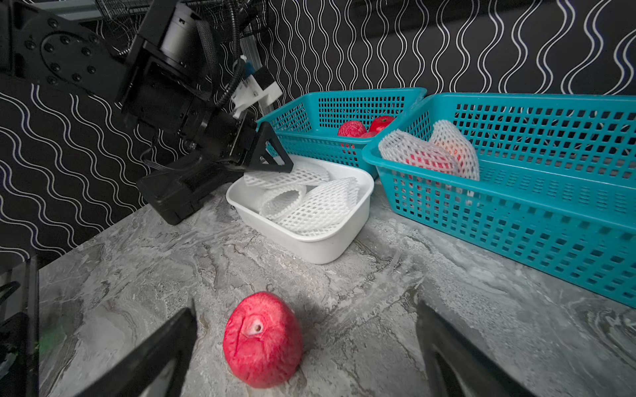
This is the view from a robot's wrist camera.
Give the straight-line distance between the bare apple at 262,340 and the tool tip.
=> 12.5cm.
